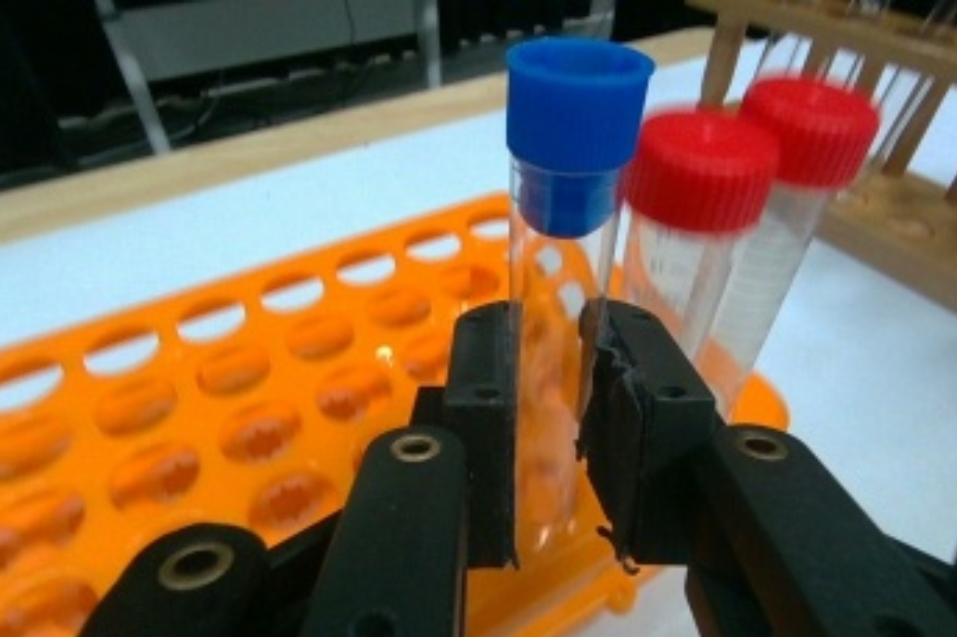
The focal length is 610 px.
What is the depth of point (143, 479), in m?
0.127
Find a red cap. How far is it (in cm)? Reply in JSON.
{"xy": [702, 168], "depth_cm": 7.9}
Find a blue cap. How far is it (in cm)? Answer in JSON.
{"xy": [580, 79], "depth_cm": 5.7}
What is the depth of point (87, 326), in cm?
15.9
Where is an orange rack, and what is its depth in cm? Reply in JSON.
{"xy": [182, 413], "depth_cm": 13.9}
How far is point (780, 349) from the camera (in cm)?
22.6
